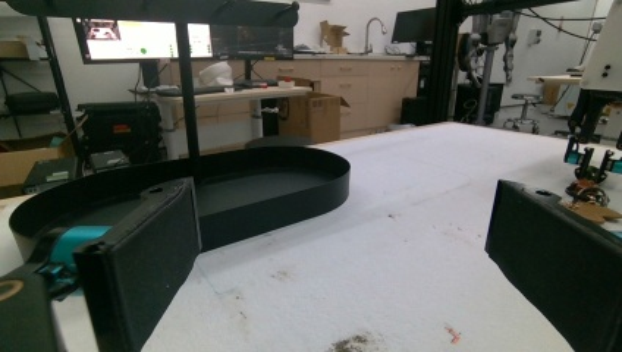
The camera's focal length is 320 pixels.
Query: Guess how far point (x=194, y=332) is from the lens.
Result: 17.1 cm
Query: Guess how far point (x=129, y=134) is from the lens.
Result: 239.1 cm
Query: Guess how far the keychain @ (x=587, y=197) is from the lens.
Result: 31.0 cm
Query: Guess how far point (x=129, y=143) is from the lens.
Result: 241.5 cm
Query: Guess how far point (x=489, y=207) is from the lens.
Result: 31.7 cm
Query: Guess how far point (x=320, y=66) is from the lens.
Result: 269.5 cm
